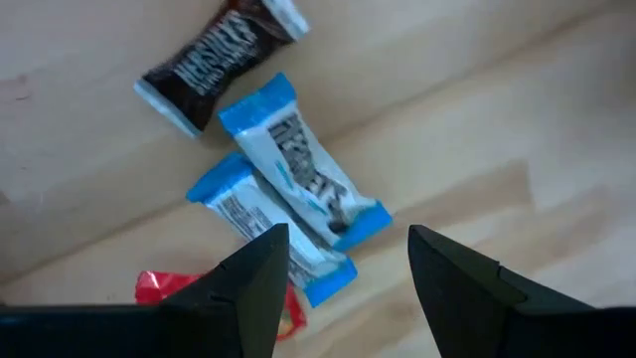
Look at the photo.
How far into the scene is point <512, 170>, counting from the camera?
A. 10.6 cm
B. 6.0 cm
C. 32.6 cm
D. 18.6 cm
D
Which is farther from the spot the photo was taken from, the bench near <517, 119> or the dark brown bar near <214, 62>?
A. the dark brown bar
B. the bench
B
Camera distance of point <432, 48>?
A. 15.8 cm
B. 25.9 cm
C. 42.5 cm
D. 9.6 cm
A
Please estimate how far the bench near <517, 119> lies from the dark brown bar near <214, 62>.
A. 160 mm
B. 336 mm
A
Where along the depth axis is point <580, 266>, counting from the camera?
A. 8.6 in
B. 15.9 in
A
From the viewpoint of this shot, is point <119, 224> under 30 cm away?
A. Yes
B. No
A
